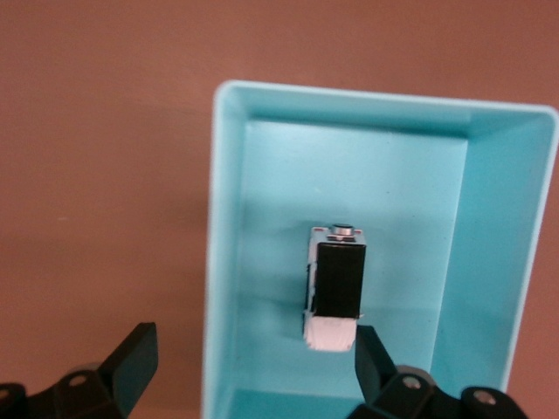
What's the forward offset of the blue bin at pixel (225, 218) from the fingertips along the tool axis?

12.1 cm.

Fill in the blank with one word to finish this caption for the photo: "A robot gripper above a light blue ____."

bin

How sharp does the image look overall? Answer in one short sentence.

The image looks slightly soft and blurry.

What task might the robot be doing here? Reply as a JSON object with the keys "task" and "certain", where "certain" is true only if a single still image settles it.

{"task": "picking up or placing a small object in a container", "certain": false}

